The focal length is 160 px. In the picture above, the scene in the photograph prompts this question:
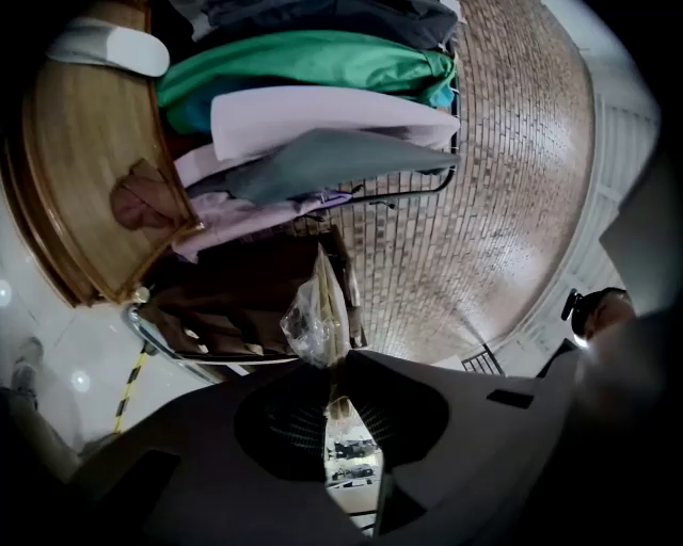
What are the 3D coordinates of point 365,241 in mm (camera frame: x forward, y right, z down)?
(863, 146, -166)

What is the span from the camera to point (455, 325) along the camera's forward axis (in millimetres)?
1671

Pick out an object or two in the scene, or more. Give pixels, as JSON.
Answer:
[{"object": "slipper", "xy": [316, 319]}]

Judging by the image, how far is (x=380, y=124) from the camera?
0.210 metres

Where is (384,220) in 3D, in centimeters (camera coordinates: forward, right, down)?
(80.3, 24.0, -27.1)

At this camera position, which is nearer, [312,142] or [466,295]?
[312,142]

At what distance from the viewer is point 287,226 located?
2.395ft

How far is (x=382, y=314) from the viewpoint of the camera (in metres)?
1.280

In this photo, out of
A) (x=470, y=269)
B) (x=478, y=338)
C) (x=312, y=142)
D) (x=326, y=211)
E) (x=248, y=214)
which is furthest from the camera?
(x=478, y=338)

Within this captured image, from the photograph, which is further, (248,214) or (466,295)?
(466,295)

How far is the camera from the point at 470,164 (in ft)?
2.112

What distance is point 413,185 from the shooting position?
704mm

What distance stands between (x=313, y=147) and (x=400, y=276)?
0.981m

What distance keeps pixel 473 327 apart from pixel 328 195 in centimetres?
262.3

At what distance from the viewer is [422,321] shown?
4.774 ft

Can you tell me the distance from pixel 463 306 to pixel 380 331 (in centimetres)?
95.4

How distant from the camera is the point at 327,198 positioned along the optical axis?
0.470 metres

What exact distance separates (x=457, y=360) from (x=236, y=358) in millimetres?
3470
